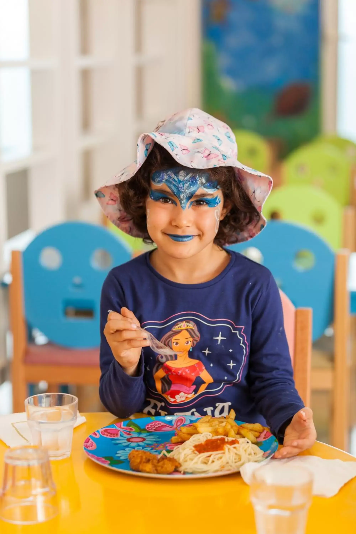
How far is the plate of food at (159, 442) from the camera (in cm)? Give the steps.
Edges: (83, 446), (277, 446)
Real span ≈ 25.3 cm
Span in pixels = 277 − 83 = 194 px
Focal length ≈ 1380 px
Depth = focal length × real span / span in pixels = 1380 × 25.3 / 194 = 180.0 cm
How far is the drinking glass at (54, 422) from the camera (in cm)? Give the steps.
Edges: (51, 392), (51, 460)
Real span ≈ 8.8 cm
Span in pixels = 460 − 392 = 68 px
Depth = focal length × real span / span in pixels = 1380 × 8.8 / 68 = 178.6 cm
